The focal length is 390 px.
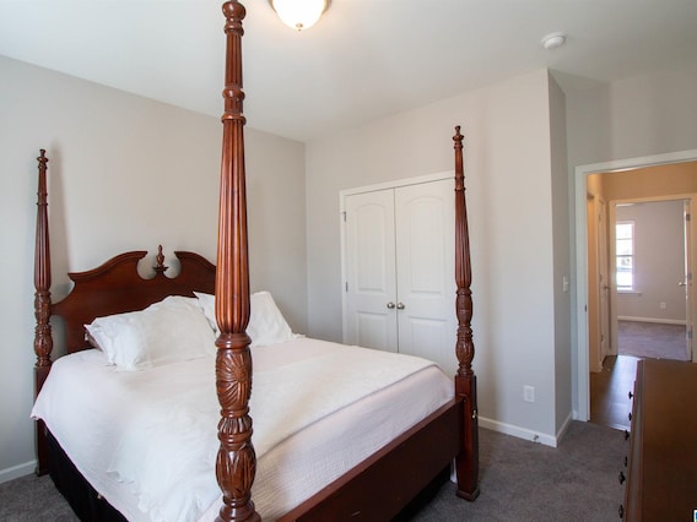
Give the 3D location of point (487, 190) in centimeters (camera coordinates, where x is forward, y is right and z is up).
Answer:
(295, 104, 53)

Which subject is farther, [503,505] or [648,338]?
[648,338]

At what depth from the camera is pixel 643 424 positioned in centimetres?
105

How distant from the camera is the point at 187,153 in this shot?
3.07 metres

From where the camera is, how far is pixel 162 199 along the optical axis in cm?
291

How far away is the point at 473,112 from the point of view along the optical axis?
2985 millimetres

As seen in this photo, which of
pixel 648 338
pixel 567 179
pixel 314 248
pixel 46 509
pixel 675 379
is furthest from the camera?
pixel 648 338

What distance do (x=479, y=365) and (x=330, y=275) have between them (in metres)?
1.64

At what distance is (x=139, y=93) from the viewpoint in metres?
2.75

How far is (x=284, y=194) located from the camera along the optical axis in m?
3.86

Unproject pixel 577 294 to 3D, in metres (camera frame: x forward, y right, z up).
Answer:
(3.09, 1.78, -0.26)

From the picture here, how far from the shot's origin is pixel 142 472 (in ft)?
4.11

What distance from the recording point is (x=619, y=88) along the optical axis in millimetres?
2878

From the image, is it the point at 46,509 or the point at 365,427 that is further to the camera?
the point at 46,509

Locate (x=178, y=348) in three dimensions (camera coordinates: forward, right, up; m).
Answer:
(2.28, -1.03, -0.53)

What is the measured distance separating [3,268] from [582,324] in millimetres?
3974

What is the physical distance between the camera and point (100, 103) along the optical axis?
102 inches

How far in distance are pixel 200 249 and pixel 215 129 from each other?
1035 millimetres

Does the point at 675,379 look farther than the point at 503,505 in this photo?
No

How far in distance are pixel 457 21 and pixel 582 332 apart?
243cm

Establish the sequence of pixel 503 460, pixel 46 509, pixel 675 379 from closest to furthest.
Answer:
pixel 675 379
pixel 46 509
pixel 503 460

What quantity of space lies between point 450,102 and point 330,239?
5.45ft

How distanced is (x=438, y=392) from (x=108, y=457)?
5.05 feet
